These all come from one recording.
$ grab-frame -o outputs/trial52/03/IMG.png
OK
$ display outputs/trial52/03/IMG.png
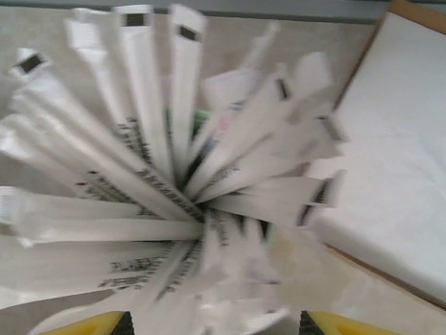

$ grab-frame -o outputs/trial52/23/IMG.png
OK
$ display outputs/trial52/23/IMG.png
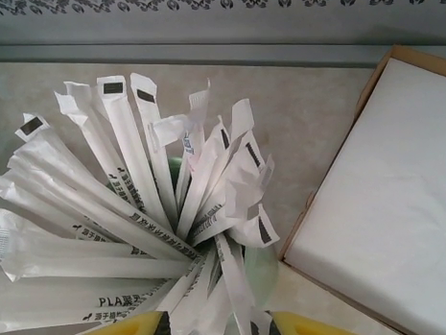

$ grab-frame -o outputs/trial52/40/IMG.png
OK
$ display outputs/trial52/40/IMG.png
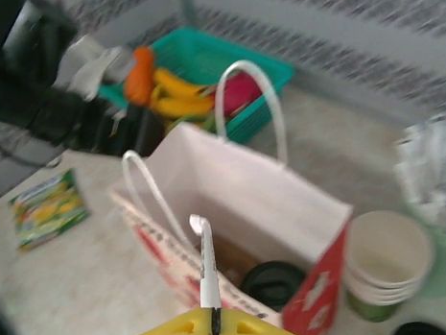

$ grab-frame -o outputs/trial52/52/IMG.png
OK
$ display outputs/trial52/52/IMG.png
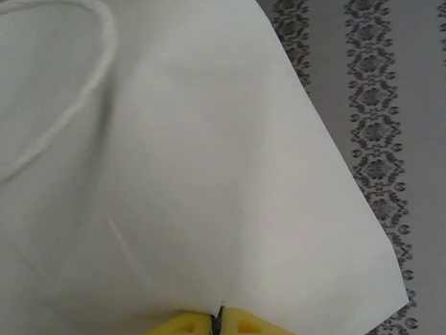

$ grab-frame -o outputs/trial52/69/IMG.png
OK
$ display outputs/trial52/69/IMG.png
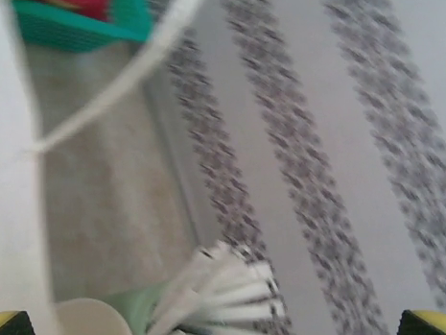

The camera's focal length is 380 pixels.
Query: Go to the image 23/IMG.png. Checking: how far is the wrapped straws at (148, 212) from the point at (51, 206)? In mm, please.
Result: 59 mm.
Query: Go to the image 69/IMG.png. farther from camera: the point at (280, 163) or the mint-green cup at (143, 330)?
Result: The point at (280, 163).
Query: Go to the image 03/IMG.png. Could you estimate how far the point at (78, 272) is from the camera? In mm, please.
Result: 159 mm.
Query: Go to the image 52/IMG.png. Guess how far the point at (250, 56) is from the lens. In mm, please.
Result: 111 mm.
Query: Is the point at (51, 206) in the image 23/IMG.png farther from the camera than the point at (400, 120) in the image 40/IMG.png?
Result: No.
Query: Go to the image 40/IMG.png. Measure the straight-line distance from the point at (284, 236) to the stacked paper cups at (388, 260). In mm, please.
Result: 137 mm.
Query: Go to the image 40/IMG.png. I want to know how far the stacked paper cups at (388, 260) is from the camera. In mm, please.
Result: 465 mm.
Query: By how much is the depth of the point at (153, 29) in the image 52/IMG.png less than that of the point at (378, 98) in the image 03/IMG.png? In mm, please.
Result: 202 mm.
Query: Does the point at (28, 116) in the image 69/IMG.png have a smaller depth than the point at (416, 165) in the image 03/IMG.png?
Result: Yes.
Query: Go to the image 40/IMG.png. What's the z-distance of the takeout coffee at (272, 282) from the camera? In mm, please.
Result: 423 mm.
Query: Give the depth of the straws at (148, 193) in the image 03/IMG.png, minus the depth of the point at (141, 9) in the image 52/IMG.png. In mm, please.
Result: 89 mm.
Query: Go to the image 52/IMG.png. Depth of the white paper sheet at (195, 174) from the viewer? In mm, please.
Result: 104 mm.
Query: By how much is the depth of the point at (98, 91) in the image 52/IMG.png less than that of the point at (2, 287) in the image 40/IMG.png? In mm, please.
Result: 528 mm.
